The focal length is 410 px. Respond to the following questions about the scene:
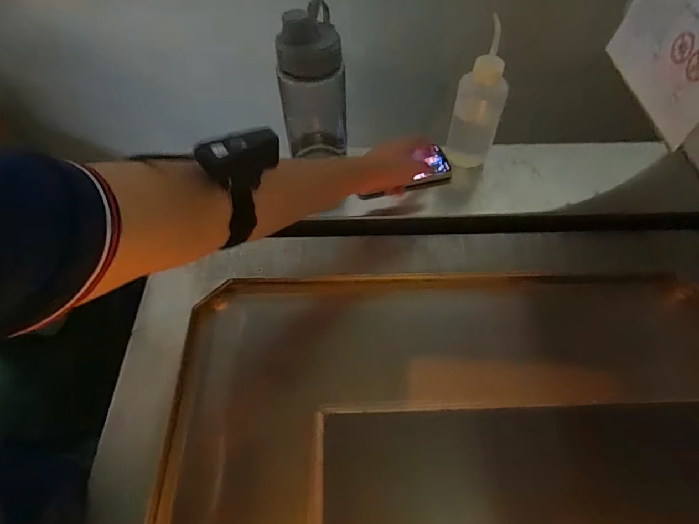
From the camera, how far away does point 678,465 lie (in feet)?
1.70

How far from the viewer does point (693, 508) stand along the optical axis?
0.48 m

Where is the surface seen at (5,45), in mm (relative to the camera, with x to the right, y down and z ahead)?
(-965, -610, 1184)

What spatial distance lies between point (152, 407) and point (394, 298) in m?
0.46

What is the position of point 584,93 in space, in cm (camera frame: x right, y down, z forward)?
(64.2, -46.2, 111.2)

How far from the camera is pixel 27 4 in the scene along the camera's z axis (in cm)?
110.2

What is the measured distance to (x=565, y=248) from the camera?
632mm

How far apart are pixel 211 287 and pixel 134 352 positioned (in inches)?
4.99

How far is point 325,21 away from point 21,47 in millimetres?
1163

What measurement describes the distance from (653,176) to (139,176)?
86.6cm

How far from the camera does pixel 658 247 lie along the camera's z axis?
62.7 centimetres

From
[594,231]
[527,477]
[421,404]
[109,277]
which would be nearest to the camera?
[109,277]

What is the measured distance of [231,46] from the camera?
1277 mm

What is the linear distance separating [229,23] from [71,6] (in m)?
0.41

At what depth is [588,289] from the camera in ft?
2.23

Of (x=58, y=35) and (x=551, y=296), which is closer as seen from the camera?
(x=551, y=296)

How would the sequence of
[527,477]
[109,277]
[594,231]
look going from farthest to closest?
[594,231] → [527,477] → [109,277]

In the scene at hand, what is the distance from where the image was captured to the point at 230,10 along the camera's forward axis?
1.17 metres

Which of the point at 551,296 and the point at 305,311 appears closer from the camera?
the point at 551,296

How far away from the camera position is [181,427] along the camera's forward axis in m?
0.51

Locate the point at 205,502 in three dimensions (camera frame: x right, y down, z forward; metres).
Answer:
(-0.224, 0.373, 0.651)

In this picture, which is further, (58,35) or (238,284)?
(58,35)

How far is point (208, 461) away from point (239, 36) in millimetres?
1158
